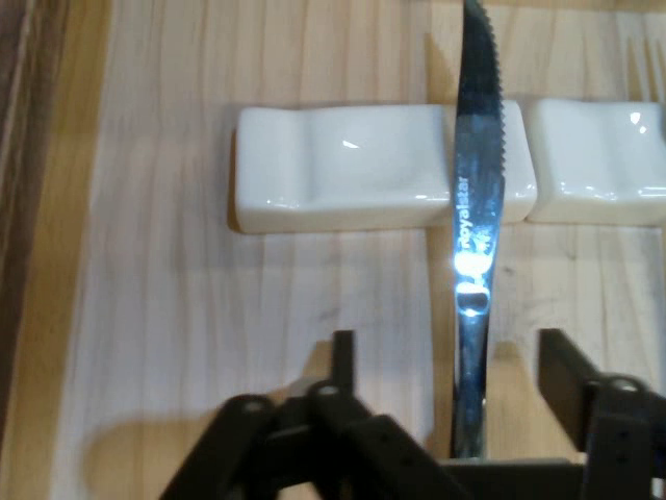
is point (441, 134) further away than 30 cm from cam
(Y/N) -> N
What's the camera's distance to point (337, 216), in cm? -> It's about 22.1 cm away.
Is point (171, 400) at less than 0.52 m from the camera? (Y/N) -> Y
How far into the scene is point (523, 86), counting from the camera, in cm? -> 25.3 cm from the camera.
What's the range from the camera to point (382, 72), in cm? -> Looks like 25.2 cm.
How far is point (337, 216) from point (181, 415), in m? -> I'd say 0.086 m.
